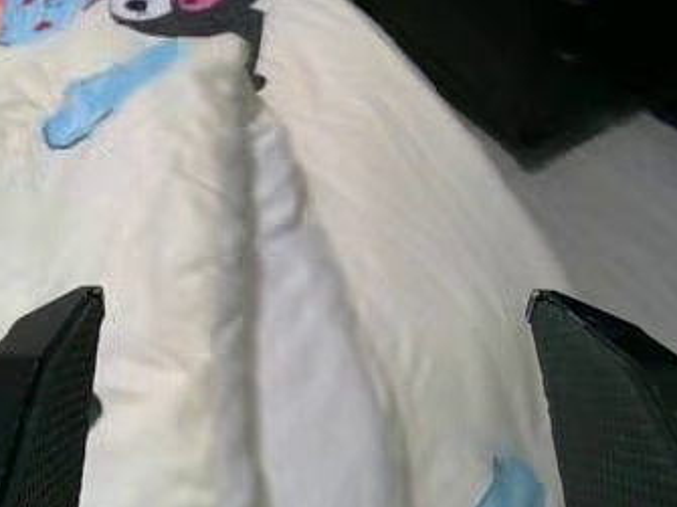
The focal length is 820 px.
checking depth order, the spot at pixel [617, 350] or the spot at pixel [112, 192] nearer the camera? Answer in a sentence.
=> Comparing the spot at pixel [617, 350] and the spot at pixel [112, 192], the smaller distance from the camera belongs to the spot at pixel [617, 350].
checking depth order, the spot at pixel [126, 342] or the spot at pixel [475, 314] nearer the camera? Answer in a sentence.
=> Comparing the spot at pixel [126, 342] and the spot at pixel [475, 314], the smaller distance from the camera belongs to the spot at pixel [126, 342].
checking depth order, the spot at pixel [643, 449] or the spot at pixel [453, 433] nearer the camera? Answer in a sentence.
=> Comparing the spot at pixel [643, 449] and the spot at pixel [453, 433], the smaller distance from the camera belongs to the spot at pixel [643, 449].
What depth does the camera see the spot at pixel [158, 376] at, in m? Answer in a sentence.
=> The spot at pixel [158, 376] appears at a camera distance of 0.336m.
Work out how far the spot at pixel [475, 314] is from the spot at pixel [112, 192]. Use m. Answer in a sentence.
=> The estimated distance from the spot at pixel [112, 192] to the spot at pixel [475, 314] is 0.216m.
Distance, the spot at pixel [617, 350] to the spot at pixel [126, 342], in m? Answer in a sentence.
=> The straight-line distance between the spot at pixel [617, 350] and the spot at pixel [126, 342] is 0.277m.
